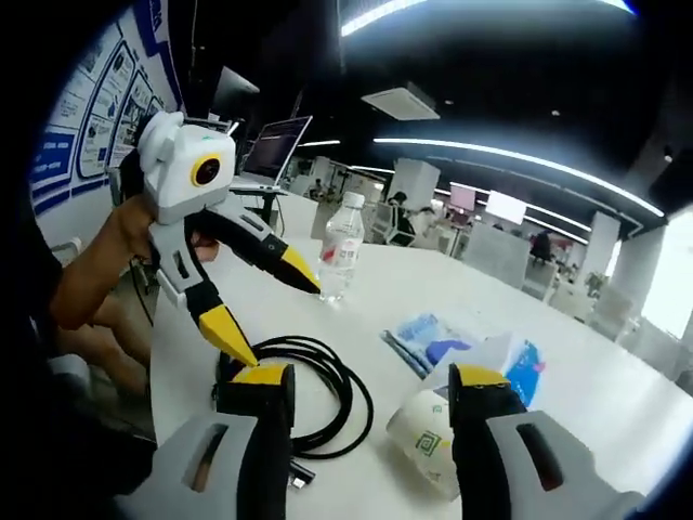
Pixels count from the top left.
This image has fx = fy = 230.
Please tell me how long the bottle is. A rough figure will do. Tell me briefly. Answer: 17 centimetres, roughly.
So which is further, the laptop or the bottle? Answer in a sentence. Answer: The farther one is the laptop.
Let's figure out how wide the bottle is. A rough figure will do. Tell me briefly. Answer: Just about 5 centimetres.
